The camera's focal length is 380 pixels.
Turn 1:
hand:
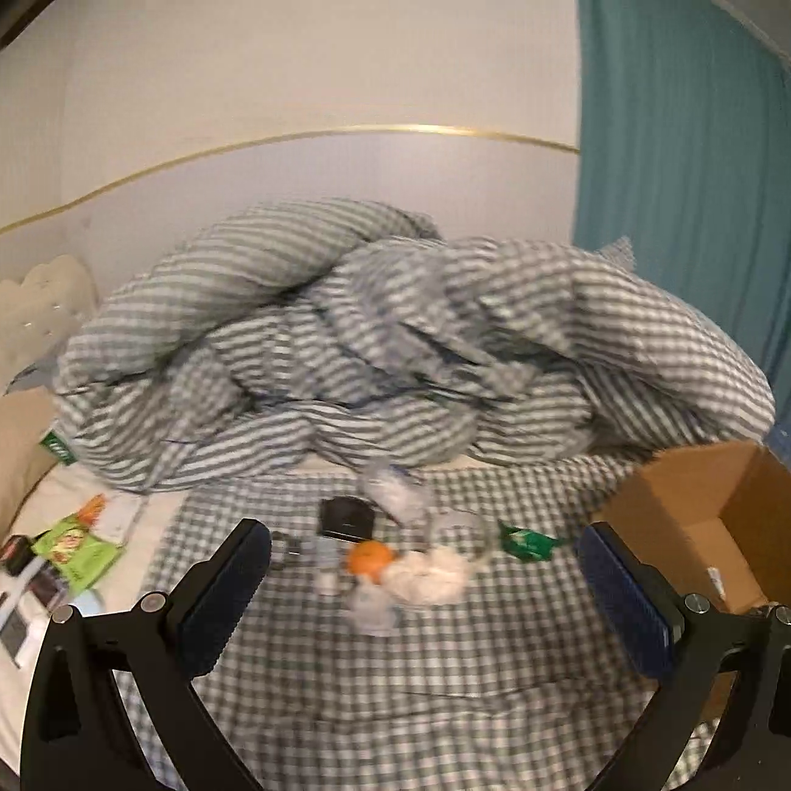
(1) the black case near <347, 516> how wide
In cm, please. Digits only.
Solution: 7.0
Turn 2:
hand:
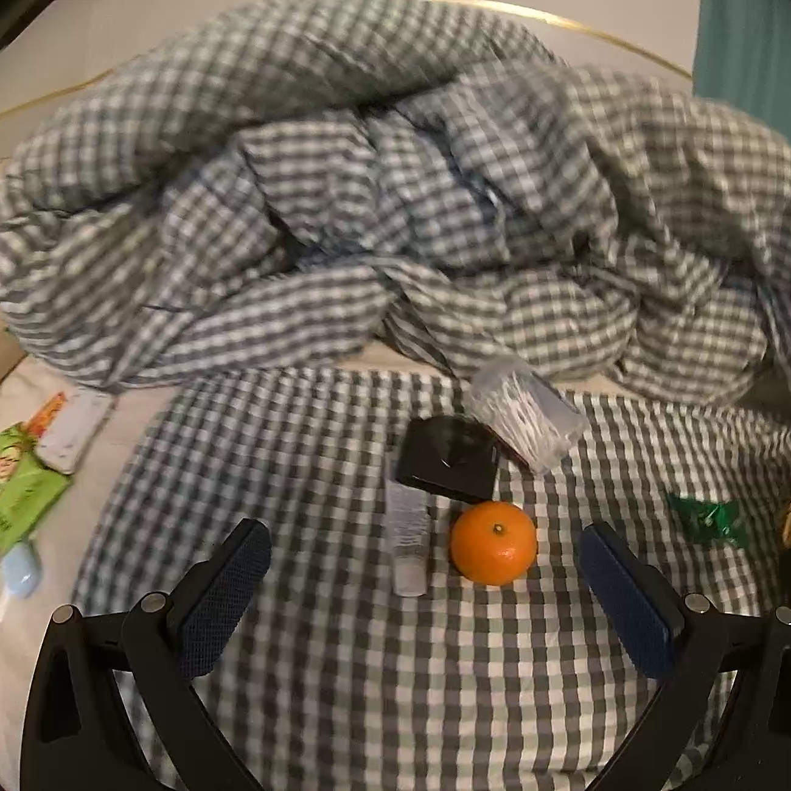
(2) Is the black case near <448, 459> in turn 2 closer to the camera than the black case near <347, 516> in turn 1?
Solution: Yes.
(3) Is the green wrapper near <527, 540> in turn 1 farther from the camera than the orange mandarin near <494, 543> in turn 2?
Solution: Yes.
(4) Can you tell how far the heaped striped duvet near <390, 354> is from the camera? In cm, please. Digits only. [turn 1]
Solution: 45.9
